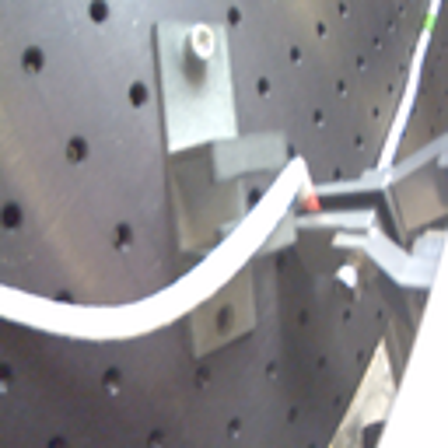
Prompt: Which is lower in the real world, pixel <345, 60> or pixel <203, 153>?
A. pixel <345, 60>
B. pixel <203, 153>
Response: A

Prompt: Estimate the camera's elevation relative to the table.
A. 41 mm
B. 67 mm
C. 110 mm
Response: C

